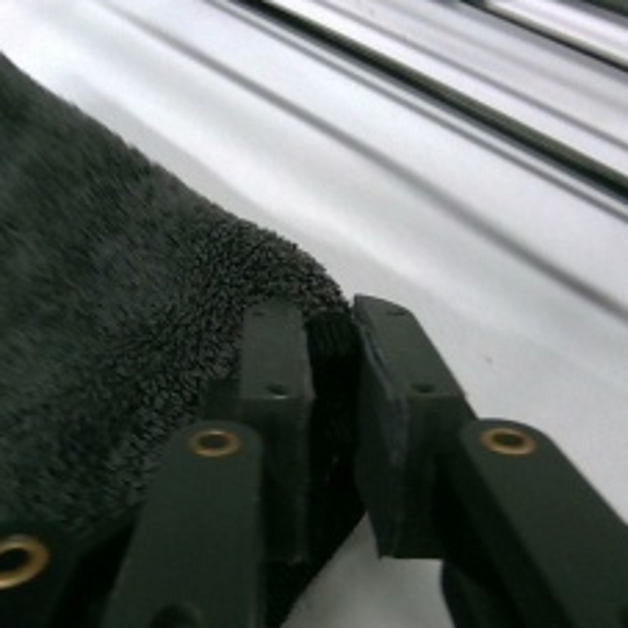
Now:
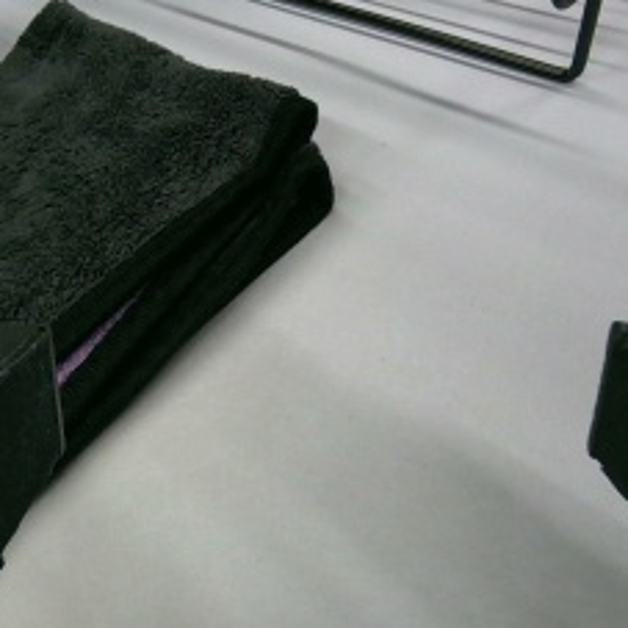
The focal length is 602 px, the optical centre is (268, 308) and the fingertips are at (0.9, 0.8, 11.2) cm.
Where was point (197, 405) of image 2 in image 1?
out of view
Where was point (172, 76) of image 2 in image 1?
[160, 219]
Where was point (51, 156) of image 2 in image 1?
out of view
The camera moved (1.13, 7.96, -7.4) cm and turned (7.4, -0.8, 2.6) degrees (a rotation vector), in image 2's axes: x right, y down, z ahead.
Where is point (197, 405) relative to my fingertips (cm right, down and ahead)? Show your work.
In image 1: out of view, so can't triangulate
Depth by eye ≈ 15.7 cm
Right of the camera = (x - centre x) × depth / focal length = (197 - 268) × 15.7 / 602 = -1.9 cm
Down from the camera = (y - centre y) × depth / focal length = (405 - 308) × 15.7 / 602 = 2.5 cm
From the fingertips = (right, down, depth) - fingertips = (-1.9, 2.5, 15.7) - (0.9, 0.8, 11.2) = (-2.8, 1.7, 4.5) cm
Between the fingers? no
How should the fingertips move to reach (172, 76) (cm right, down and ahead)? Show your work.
In image 1: (160, 219)
Lens distortion: small
Corrected for the turn = (160, 219) rotated by (-7.4, 0.8, -2.6) degrees = (168, 302)
Shift in y = 302 - 76 = 226 px
Pixels from centre = 302 - 308 = -6 px
Depth = (focal length × move down - pixels from centre × move ahead) / shift = (602 × 7.96 - (-6) × (-7.4)) / 226 = (4791.92 - 44.4) / 226 = 4747.52 / 226 = 21.0 cm
Right of the camera = (x - centre x) × depth / focal length = (172 - 268) × 21.0 / 602 = -3.3 cm
Down from the camera = (y - centre y) × depth / focal length = (76 - 308) × 21.0 / 602 = -8.1 cm
From the fingertips = (right, down, depth) - fingertips = (-3.3, -8.1, 21.0) - (0.9, 0.8, 11.2) = (-4.2, -8.9, 9.8) cm
Between the fingers? no
